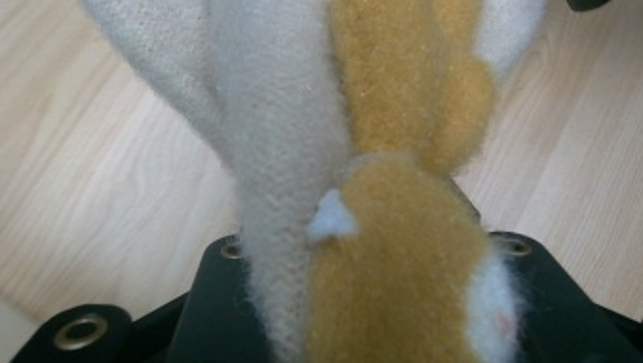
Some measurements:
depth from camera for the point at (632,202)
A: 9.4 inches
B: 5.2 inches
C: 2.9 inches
A
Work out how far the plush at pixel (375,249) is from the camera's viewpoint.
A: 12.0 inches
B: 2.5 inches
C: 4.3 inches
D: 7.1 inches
B
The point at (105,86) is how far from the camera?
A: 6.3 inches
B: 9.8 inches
B
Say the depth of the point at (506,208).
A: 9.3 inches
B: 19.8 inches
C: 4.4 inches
A
